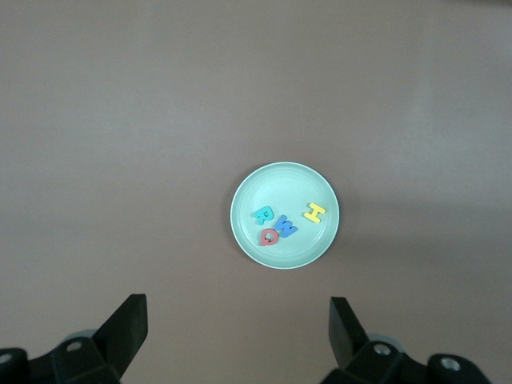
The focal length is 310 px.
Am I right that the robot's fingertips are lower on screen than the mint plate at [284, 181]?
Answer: Yes.
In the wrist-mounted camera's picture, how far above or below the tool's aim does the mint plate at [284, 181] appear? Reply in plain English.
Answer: Go 0.052 meters up.
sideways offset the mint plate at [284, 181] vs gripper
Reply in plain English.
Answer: Looks like 0.058 meters to the right.
